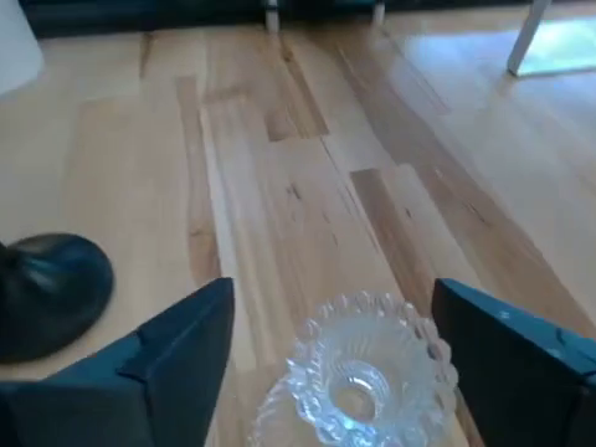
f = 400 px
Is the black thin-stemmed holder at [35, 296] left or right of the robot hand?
Left
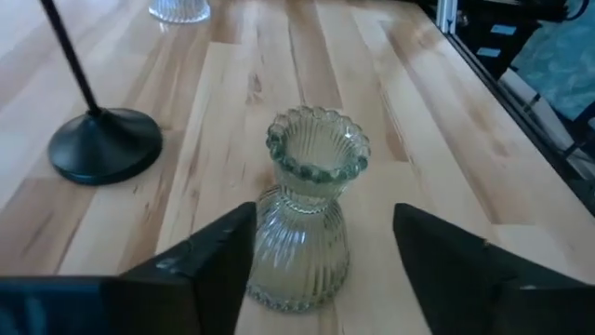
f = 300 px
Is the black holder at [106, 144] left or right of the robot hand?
Left
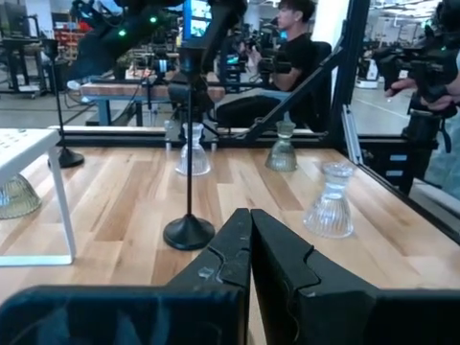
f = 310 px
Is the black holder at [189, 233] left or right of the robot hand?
Left
